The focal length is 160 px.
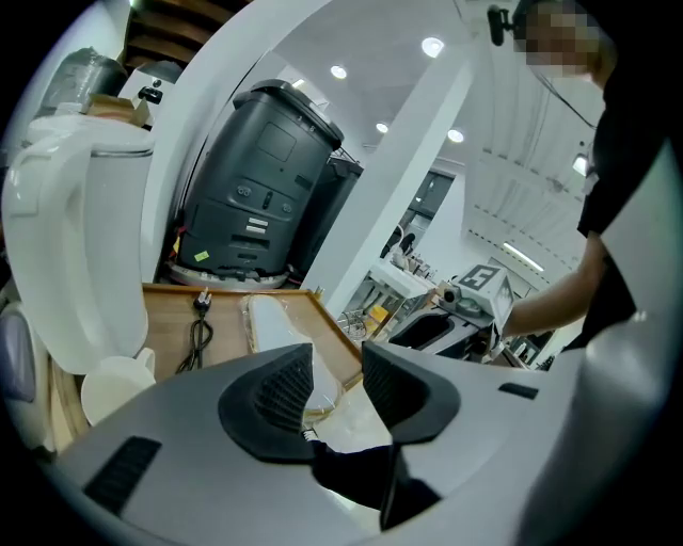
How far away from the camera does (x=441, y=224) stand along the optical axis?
16.084 feet

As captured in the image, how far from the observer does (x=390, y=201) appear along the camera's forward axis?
2.285 feet

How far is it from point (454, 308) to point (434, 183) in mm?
7036

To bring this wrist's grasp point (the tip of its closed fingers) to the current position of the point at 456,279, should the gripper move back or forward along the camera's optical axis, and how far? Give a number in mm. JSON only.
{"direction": "forward", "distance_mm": 122}

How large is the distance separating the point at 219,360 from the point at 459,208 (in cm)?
648.0

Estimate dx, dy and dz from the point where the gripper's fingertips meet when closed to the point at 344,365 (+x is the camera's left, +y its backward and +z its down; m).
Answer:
(-0.001, -0.214, 0.163)

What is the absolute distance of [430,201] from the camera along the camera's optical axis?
5387 mm

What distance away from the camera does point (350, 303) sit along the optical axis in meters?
1.59

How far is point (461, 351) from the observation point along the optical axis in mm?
155

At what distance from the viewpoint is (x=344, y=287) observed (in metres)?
0.86

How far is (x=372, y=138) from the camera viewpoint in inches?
205.93

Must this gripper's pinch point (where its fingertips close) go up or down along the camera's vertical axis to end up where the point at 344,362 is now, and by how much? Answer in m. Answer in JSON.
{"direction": "down", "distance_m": 0.160}

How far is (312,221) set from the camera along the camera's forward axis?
115.1 cm

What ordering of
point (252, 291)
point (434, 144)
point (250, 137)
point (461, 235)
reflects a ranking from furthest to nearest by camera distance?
point (461, 235) > point (434, 144) > point (250, 137) > point (252, 291)

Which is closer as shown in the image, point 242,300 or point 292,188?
point 242,300

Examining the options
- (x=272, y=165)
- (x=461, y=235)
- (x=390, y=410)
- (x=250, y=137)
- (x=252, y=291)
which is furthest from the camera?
(x=461, y=235)

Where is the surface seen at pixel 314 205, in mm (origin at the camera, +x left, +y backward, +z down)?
(193, -1151, -473)

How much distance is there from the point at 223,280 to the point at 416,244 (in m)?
5.85

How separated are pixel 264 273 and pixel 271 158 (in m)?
0.62

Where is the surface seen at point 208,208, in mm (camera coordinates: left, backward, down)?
(540, -529, -246)

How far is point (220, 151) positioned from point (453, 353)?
2.941ft

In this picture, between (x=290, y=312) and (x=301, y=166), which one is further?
(x=301, y=166)

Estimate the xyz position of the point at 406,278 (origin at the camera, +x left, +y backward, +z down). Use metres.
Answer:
(-0.500, -1.163, 0.082)

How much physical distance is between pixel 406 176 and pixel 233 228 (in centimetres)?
83.6

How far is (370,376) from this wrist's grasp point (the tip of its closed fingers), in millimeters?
28

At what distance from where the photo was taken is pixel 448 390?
0.142ft

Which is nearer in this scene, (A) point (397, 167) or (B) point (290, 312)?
(B) point (290, 312)
